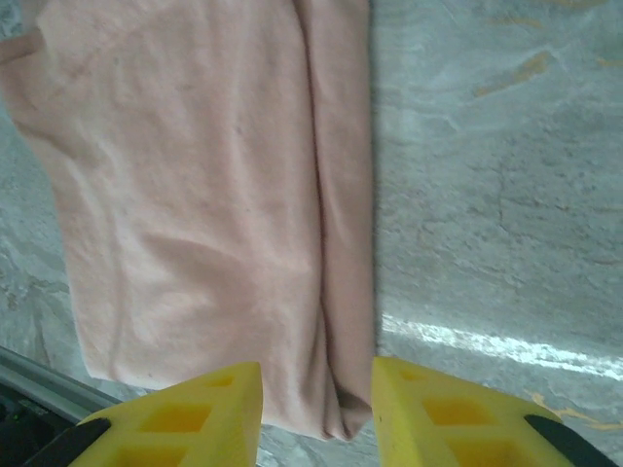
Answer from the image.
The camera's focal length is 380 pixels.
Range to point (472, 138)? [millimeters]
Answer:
About 132 millimeters from the camera.
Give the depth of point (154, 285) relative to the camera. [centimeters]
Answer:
Maybe 22.3 centimeters.
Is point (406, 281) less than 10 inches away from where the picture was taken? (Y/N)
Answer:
Y
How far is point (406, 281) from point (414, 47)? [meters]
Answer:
Approximately 0.088 meters.
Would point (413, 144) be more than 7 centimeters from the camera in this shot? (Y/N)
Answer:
Y
